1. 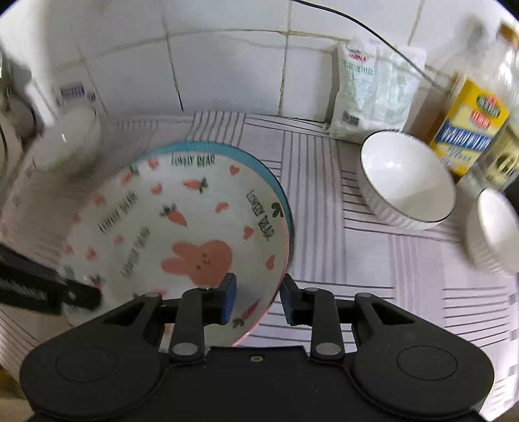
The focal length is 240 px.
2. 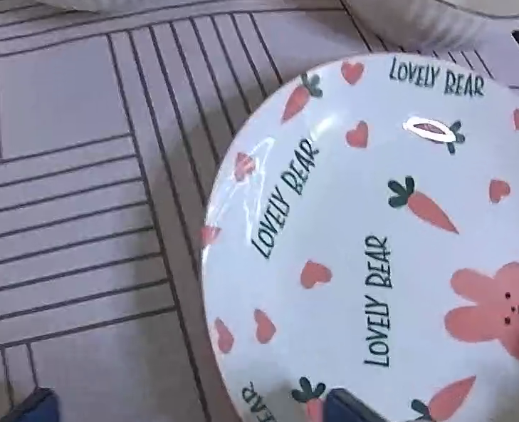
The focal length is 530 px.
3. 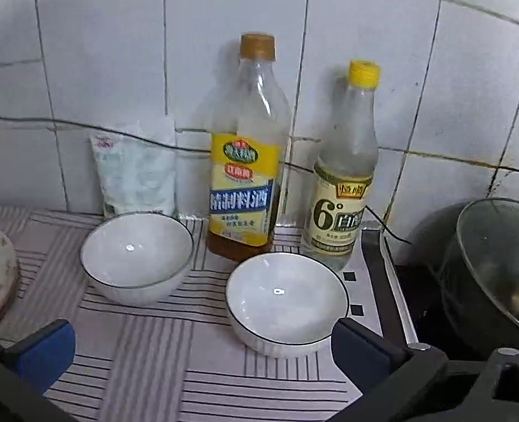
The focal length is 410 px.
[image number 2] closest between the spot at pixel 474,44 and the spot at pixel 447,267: spot at pixel 447,267
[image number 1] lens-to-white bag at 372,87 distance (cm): 23.0
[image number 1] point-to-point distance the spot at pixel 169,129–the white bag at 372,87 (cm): 27.6
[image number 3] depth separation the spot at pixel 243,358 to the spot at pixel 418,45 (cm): 7.0
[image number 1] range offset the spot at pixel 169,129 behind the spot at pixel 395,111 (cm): 5.3
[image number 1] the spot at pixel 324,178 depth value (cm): 24.9
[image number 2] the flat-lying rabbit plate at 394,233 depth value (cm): 22.6
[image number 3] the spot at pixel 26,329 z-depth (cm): 35.7
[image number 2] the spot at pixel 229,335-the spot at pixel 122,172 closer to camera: spot at pixel 229,335
